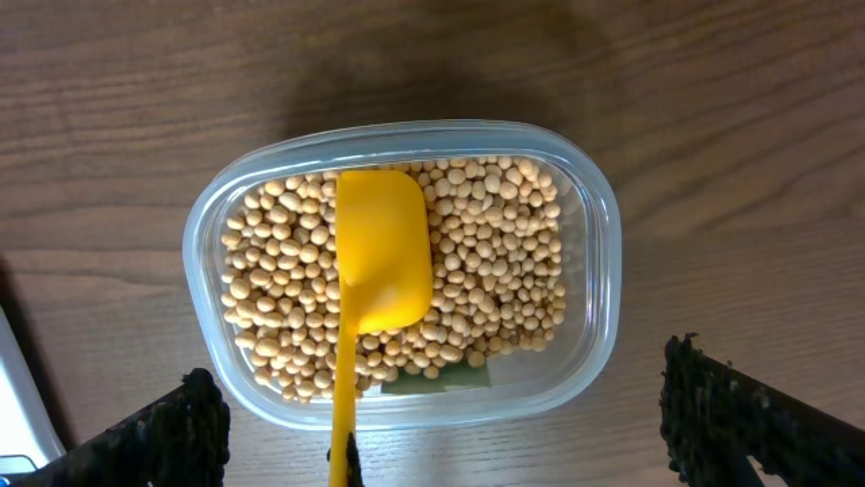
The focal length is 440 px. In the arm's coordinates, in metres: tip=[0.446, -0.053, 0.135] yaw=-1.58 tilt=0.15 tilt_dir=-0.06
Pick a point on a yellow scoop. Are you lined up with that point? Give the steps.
Yellow scoop: at (383, 237)
Spot straight below the gripper: (427, 283)
Offset right in the image: about -0.015 m
Offset up in the image: about 0.018 m
Image right, in the arm's axes = (cos(yaw), sin(yaw)) = (cos(-1.58), sin(-1.58)) = (-0.009, -1.000)
Image up, in the arm's axes = (-sin(yaw), cos(yaw)) = (1.000, -0.009)
Move = offset right * image right + offset up * image up = -0.015 * (-0.009, -1.000) + 0.018 * (1.000, -0.009) = (0.018, 0.015) m
New position = tip + move = (0.446, -0.053) + (0.018, 0.015) = (0.464, -0.038) m
Length of the move = sqrt(0.018^2 + 0.015^2) = 0.023 m
Lined up (within 0.02 m)? 0.023 >= 0.02, so no
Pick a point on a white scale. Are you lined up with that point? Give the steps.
White scale: at (31, 447)
Spot straight below the gripper: (427, 283)
Offset right in the image: about -0.231 m
Offset up in the image: about -0.126 m
Image right, in the arm's axes = (cos(yaw), sin(yaw)) = (cos(-1.58), sin(-1.58)) = (-0.009, -1.000)
Image up, in the arm's axes = (-sin(yaw), cos(yaw)) = (1.000, -0.009)
Move = offset right * image right + offset up * image up = -0.231 * (-0.009, -1.000) + (-0.126) * (1.000, -0.009) = (-0.124, 0.232) m
New position = tip + move = (0.446, -0.053) + (-0.124, 0.232) = (0.322, 0.179) m
Length of the move = sqrt((-0.124)^2 + 0.232^2) = 0.263 m
Lined up (within 0.02 m)? 0.263 >= 0.02, so no
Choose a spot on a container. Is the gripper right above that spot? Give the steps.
Container: at (535, 379)
Spot straight below the gripper: (427, 283)
Offset right in the image: about 0.045 m
Offset up in the image: about -0.046 m
Image right, in the arm's axes = (cos(yaw), sin(yaw)) = (cos(-1.58), sin(-1.58)) = (-0.009, -1.000)
Image up, in the arm's axes = (-sin(yaw), cos(yaw)) = (1.000, -0.009)
Move = offset right * image right + offset up * image up = 0.045 * (-0.009, -1.000) + (-0.046) * (1.000, -0.009) = (-0.046, -0.045) m
New position = tip + move = (0.446, -0.053) + (-0.046, -0.045) = (0.400, -0.098) m
Length of the move = sqrt((-0.046)^2 + (-0.045)^2) = 0.064 m
Lined up (within 0.02 m)? 0.064 >= 0.02, so no
